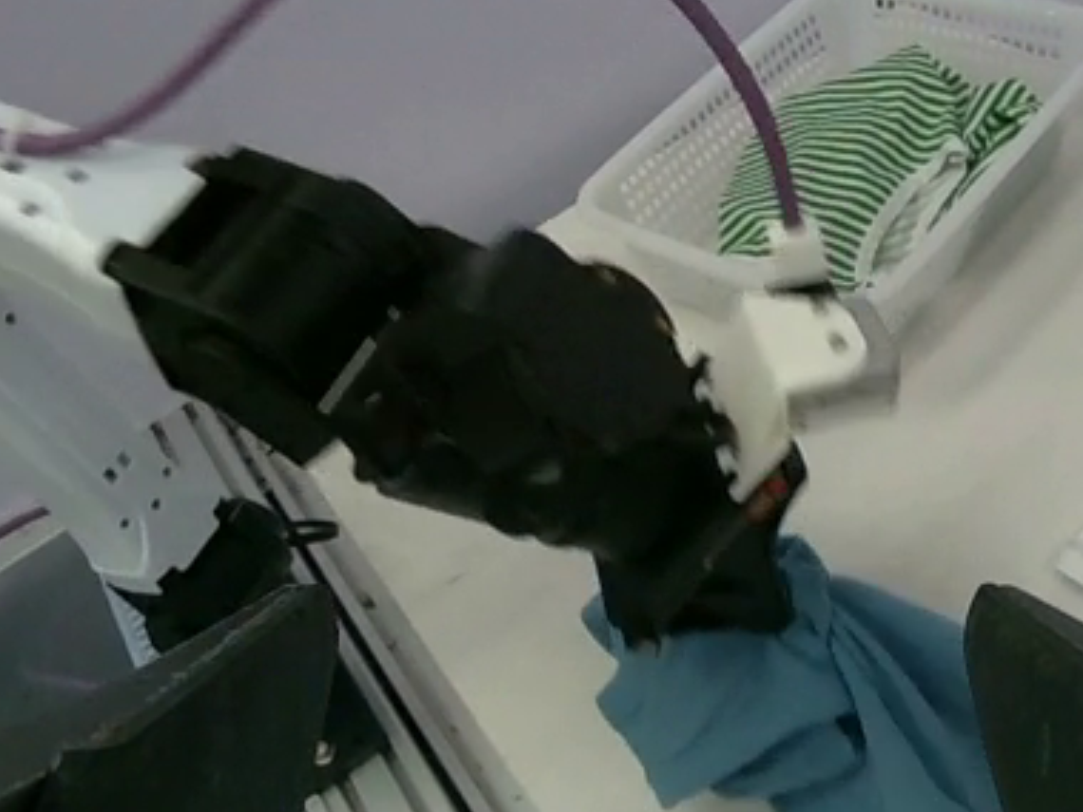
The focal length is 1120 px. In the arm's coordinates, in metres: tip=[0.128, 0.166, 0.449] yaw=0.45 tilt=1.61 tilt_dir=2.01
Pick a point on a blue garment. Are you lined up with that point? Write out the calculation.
Blue garment: at (836, 719)
Where the gripper would land if lowered vertically: below the image
Error right in the image: about 0.002 m
Error up in the image: about 0.176 m
Image right, in the arm's axes = (cos(yaw), sin(yaw)) = (cos(0.45), sin(0.45)) = (0.900, 0.435)
Image up, in the arm's axes = (-sin(yaw), cos(yaw)) = (-0.435, 0.900)
Move = error right * image right + error up * image up = 0.002 * (0.900, 0.435) + 0.176 * (-0.435, 0.900) = (-0.075, 0.159) m
New position = tip + move = (0.128, 0.166) + (-0.075, 0.159) = (0.053, 0.325) m
Distance to move = sqrt((-0.075)^2 + 0.159^2) = 0.176 m
Lined up (within 0.02 m)? 0.176 >= 0.02, so no
